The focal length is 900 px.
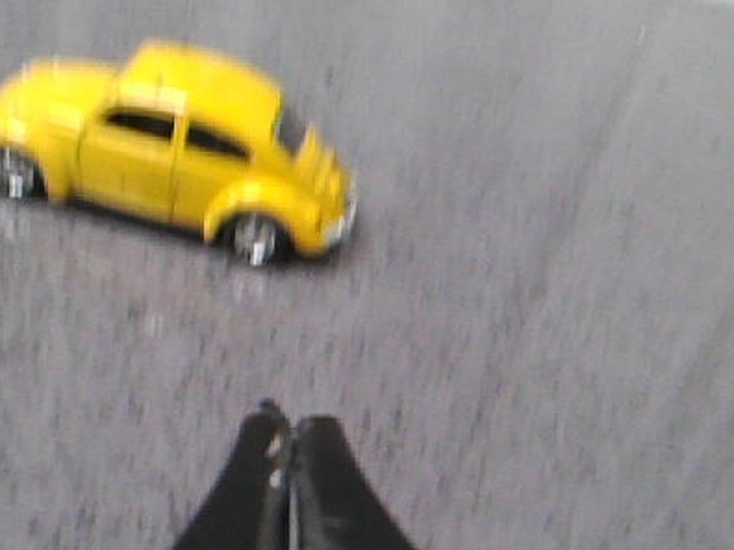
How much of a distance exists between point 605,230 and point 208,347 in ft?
0.529

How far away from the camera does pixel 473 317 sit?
0.258 metres

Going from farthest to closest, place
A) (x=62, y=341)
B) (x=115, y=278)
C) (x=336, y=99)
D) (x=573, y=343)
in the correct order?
1. (x=336, y=99)
2. (x=573, y=343)
3. (x=115, y=278)
4. (x=62, y=341)

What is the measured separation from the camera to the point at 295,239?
24.8 centimetres

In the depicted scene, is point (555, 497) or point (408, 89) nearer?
point (555, 497)

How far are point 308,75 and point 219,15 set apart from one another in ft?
0.201

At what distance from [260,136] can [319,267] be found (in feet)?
0.141

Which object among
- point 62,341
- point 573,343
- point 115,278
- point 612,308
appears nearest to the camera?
point 62,341

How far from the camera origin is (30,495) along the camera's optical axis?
0.561 ft

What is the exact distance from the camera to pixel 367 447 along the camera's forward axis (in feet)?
0.677

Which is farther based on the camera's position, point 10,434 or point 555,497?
point 555,497

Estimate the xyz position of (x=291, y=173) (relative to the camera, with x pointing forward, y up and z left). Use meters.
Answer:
(0.243, 0.028, 0.020)

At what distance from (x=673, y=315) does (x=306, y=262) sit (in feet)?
0.374

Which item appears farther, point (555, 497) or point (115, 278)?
point (115, 278)

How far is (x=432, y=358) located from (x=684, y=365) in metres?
0.076

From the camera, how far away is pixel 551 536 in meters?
0.199

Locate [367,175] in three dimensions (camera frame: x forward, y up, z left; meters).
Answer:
(0.311, 0.034, 0.000)

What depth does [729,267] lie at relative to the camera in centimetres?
32.0

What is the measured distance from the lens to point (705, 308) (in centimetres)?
29.4

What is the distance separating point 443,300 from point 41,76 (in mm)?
131

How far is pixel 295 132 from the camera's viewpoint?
0.253 meters

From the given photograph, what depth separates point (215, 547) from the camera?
79 mm

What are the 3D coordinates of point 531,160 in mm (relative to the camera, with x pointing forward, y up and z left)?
(354, 44, -63)
